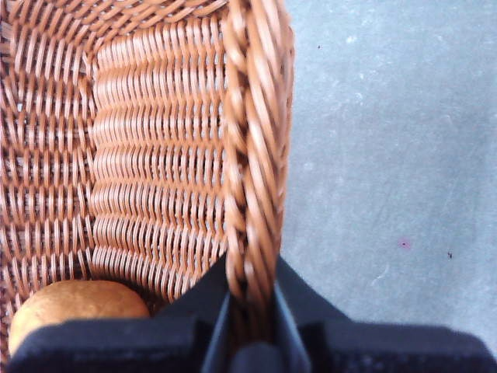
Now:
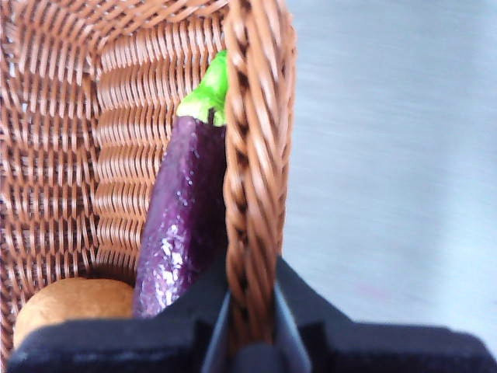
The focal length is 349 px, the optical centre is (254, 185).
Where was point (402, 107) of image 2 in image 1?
[440, 107]
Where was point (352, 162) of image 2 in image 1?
[393, 141]
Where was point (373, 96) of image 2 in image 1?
[417, 97]
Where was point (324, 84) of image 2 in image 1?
[377, 84]
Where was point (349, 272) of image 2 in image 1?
[378, 225]
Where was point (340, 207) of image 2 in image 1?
[378, 175]
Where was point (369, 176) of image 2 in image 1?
[406, 153]
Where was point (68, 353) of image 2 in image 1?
on the gripper
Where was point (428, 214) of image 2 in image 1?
[452, 186]
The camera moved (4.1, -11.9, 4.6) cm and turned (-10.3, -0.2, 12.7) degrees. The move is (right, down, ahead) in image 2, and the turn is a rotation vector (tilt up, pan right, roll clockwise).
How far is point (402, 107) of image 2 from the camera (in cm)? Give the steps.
In image 1: (440, 107)
Lens distortion: small
Corrected for the turn = (440, 107) rotated by (10.3, 0.2, -12.7) degrees = (424, -5)
Disparity in y = -5 - 107 = -112 px
Pixels from centre = -5 - 185 = -190 px
Depth = (focal length · move down - pixels from centre · move ahead) / disparity = (349 · (-11.9) - (-190) · 4.6) / (-112) = (-4153.1 - (-874)) / (-112) = -3279.1 / (-112) = 29.3 cm
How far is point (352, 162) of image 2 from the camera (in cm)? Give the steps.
In image 1: (393, 141)
Lens distortion: small
Corrected for the turn = (393, 141) rotated by (10.3, 0.2, -12.7) degrees = (380, 44)
Disparity in y = 44 - 162 = -118 px
Pixels from centre = 44 - 185 = -141 px
Depth = (focal length · move down - pixels from centre · move ahead) / disparity = (349 · (-11.9) - (-141) · 4.6) / (-118) = (-4153.1 - (-648.6)) / (-118) = -3504.5 / (-118) = 29.7 cm
